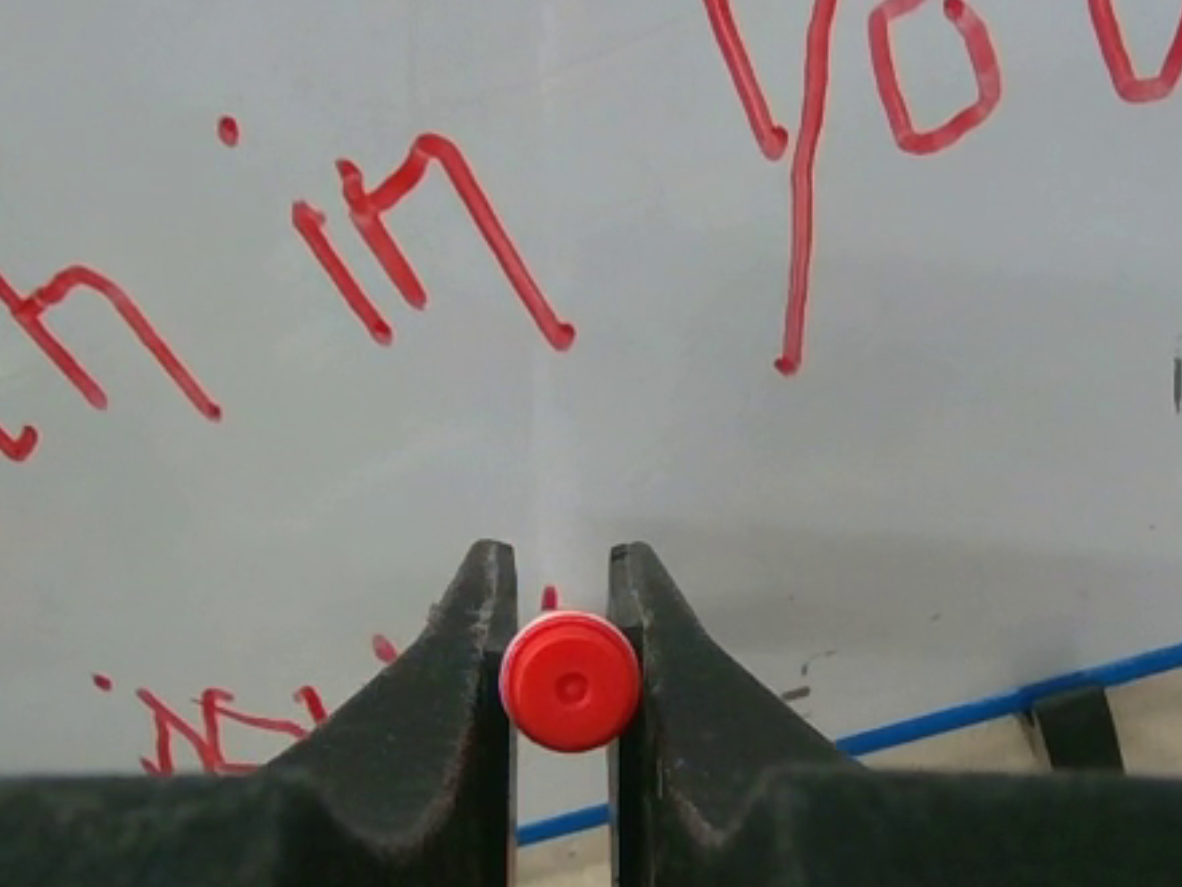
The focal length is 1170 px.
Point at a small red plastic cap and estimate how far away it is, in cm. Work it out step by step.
Position in the image: (569, 663)
Edges: (499, 681), (639, 681)
Apparent size = 639 − 499 = 140 px
Real size ≈ 1.1 cm
Depth = focal length × real size ÷ apparent size = 1170 × 1.1 ÷ 140 = 9.2 cm
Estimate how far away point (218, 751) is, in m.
0.232
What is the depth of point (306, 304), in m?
0.173
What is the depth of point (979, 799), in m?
0.035
